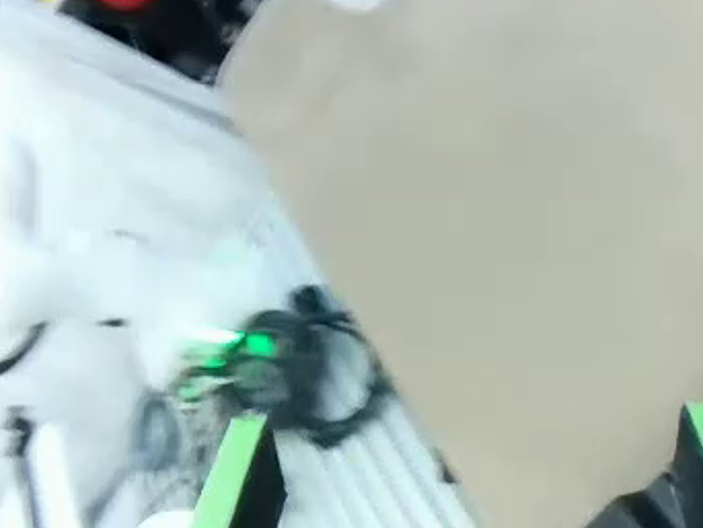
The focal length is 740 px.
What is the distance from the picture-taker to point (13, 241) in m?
0.746

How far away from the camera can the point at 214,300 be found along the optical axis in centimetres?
92.0

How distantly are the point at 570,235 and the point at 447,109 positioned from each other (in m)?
0.177

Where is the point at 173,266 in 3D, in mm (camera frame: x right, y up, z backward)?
(-218, -4, -893)

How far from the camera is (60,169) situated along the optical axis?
1.845 metres

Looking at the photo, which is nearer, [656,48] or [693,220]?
[693,220]

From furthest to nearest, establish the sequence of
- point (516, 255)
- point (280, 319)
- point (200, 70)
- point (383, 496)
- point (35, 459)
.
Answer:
1. point (200, 70)
2. point (35, 459)
3. point (280, 319)
4. point (383, 496)
5. point (516, 255)

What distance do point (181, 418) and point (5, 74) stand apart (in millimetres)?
1130

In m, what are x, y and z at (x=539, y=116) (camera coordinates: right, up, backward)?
(0.134, 0.107, -0.515)

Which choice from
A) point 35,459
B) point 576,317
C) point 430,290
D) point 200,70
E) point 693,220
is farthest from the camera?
point 200,70

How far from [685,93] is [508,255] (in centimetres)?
16.3

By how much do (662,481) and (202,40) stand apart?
7.163ft

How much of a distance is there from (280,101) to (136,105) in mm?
1220

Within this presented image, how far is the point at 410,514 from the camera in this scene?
690 mm

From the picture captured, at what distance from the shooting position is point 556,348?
0.453m

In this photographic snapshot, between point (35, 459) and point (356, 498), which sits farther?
point (35, 459)

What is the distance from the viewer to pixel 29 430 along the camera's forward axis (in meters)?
1.233

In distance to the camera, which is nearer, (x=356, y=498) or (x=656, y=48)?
(x=656, y=48)

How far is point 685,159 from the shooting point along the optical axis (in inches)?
16.37

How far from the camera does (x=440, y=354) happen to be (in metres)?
0.525

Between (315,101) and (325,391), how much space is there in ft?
1.036

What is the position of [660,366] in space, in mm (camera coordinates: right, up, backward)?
(174, -61, -394)

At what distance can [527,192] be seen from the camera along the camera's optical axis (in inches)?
19.95
